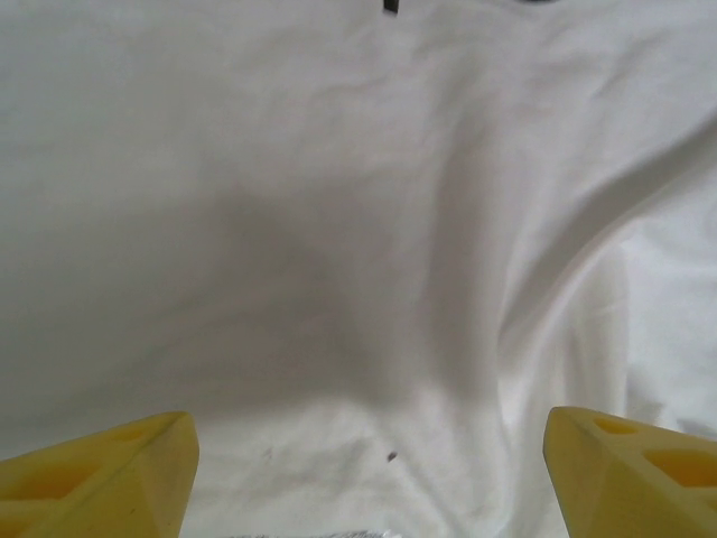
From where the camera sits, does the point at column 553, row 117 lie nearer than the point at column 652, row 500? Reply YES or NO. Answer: NO
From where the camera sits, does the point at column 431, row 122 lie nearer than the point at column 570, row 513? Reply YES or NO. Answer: NO
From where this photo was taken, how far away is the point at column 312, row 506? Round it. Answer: 15 cm
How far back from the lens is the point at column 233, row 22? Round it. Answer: 18 cm
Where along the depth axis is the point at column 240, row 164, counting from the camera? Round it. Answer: 17 cm
